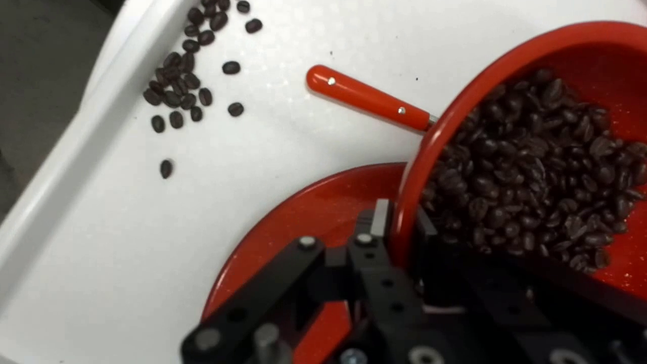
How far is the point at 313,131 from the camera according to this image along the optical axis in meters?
0.249

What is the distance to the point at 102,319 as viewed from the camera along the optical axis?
0.242 m

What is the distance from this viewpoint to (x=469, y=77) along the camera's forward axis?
10.21 inches

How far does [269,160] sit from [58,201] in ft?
0.419

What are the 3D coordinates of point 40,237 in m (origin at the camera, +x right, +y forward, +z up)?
(-0.172, 0.226, -0.033)

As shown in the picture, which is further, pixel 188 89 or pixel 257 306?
pixel 188 89

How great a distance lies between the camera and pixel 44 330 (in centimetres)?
23.7

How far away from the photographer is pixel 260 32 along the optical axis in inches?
9.44

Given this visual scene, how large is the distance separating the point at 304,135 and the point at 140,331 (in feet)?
0.555

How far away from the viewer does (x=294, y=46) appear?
243 mm

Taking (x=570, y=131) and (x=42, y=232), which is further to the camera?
(x=42, y=232)

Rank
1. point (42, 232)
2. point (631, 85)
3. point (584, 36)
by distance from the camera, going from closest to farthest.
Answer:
point (584, 36)
point (631, 85)
point (42, 232)

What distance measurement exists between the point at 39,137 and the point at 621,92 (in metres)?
1.273

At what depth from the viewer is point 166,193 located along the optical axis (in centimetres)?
24.0

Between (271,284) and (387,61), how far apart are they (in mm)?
194

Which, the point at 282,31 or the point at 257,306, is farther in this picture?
the point at 282,31

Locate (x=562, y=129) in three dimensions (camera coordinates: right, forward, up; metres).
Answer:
(0.116, 0.180, 0.026)

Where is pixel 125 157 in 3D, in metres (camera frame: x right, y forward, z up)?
(-0.125, 0.236, 0.016)

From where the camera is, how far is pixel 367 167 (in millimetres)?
229

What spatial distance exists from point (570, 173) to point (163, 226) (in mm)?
236

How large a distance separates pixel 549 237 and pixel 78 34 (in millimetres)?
1233

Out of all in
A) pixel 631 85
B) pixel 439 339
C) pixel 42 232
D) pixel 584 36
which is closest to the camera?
pixel 439 339

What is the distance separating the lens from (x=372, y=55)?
0.820 ft
